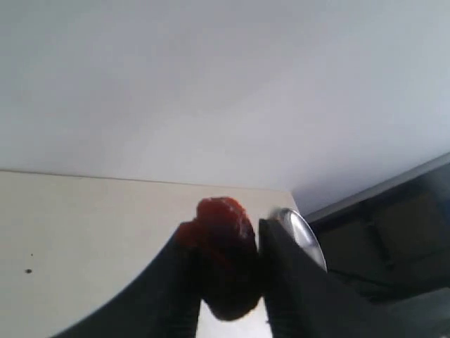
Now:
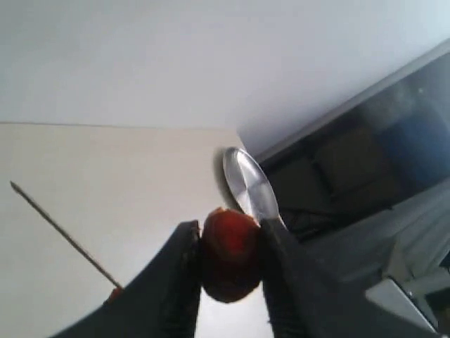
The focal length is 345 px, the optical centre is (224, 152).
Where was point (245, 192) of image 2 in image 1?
hidden
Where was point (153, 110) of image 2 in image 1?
[222, 173]
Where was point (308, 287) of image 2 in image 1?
on the gripper
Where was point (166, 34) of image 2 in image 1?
[243, 122]
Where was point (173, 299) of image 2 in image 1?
on the gripper
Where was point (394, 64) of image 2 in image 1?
out of view
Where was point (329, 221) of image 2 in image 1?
[383, 292]
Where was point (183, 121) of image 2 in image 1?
[245, 182]
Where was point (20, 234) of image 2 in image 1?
[119, 270]
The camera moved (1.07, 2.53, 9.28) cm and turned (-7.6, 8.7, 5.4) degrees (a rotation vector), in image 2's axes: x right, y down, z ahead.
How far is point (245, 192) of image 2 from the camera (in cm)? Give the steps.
Same point in image 1: hidden, so can't triangulate
Depth by eye: about 76.5 cm
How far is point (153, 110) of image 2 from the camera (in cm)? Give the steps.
Same point in image 1: (222, 173)
Lens distortion: small
Corrected for the turn = (222, 173) rotated by (7.6, -8.7, -5.4) degrees = (169, 130)
Shift in y = 130 - 110 = 20 px
Pixels from centre = 130 - 152 = -22 px
Depth = (focal length * move down - pixels from centre * move ahead) / shift = (345 * 2.53 - (-22) * 9.28) / 20 = (872.85 - (-204.16)) / 20 = 1077.01 / 20 = 53.9 cm
